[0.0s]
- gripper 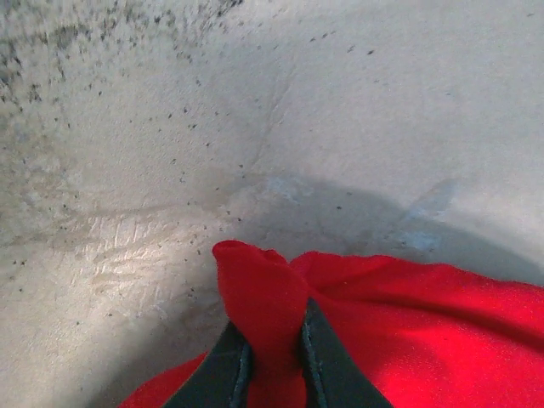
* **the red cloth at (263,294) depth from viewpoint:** 7.5 cm
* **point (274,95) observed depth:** 16.7 cm
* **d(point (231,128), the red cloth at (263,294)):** 10.8 cm
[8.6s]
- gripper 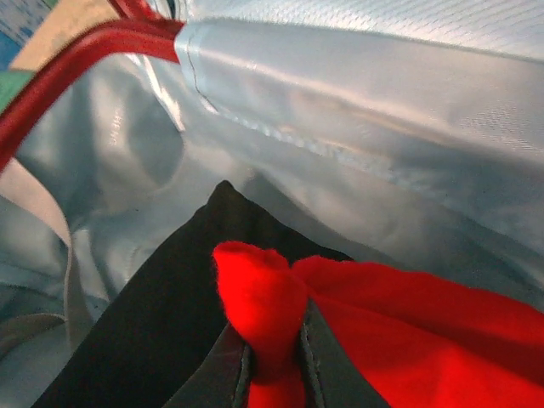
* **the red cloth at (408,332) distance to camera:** 13.7 cm
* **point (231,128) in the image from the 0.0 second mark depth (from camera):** 16.5 cm
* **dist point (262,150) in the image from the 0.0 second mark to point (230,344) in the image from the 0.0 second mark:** 11.3 cm
